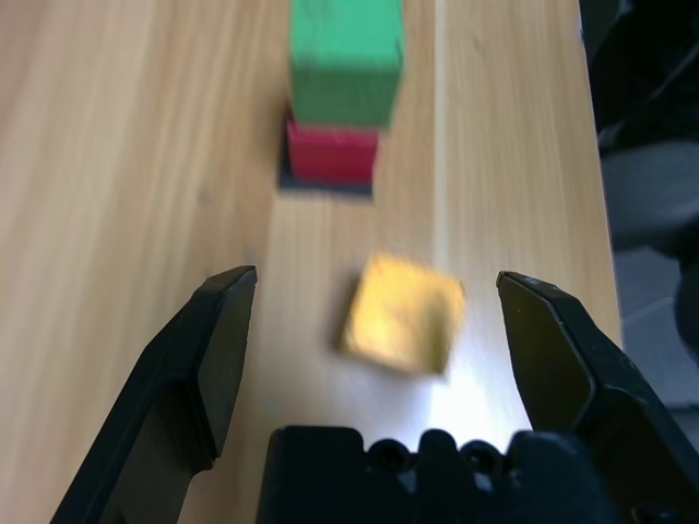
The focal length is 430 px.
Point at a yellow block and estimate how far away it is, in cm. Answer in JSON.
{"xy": [398, 313], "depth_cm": 16.1}
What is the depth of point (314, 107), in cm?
16.9
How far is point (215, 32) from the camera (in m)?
0.247
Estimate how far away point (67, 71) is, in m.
0.231
